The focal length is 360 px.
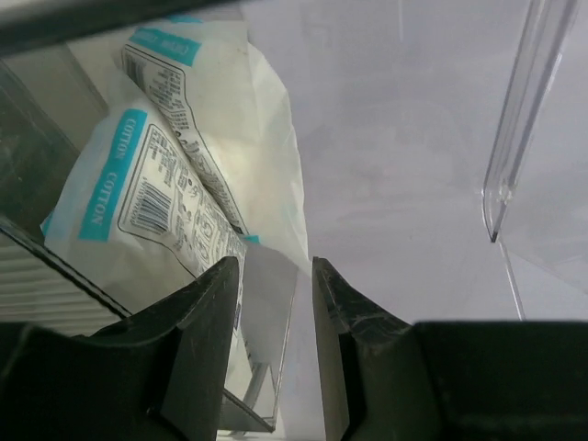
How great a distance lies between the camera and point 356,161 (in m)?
0.282

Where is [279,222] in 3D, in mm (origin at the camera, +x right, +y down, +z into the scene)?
(-4, -1, 211)

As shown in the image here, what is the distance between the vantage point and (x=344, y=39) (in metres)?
0.221

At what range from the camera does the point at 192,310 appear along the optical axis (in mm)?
88

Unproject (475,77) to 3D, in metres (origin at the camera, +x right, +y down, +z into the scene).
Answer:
(0.121, -0.094, 0.229)

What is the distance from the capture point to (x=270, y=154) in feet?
0.645

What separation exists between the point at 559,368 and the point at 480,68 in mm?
244

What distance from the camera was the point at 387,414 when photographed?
0.156ft

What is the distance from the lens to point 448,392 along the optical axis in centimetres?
3.1

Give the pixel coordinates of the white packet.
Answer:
(156,184)

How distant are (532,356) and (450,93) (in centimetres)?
24.5

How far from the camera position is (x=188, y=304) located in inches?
3.63

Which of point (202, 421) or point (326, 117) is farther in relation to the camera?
point (326, 117)

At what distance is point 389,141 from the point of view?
26.9 cm

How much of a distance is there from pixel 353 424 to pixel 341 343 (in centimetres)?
1.6

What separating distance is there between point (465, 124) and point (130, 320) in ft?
0.827

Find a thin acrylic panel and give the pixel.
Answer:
(514, 119)

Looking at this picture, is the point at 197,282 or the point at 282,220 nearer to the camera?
the point at 197,282

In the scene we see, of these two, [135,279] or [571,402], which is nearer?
[571,402]
